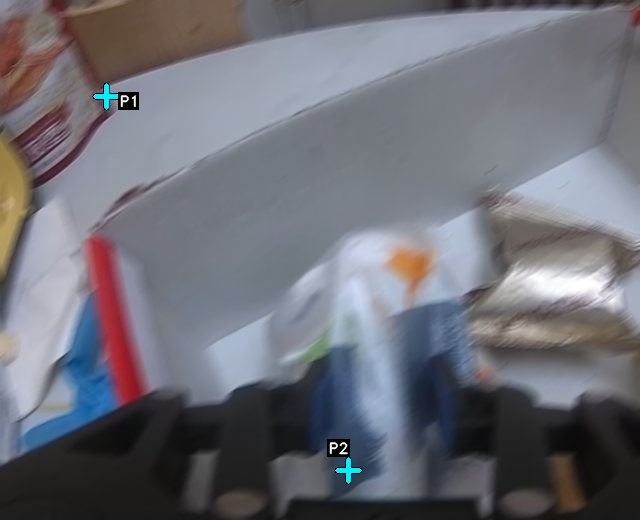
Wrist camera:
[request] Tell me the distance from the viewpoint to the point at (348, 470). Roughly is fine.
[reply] Somewhere near 0.12 meters.
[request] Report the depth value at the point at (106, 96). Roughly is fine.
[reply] 0.42 meters, roughly.
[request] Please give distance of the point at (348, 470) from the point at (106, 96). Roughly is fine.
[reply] Around 0.43 meters.
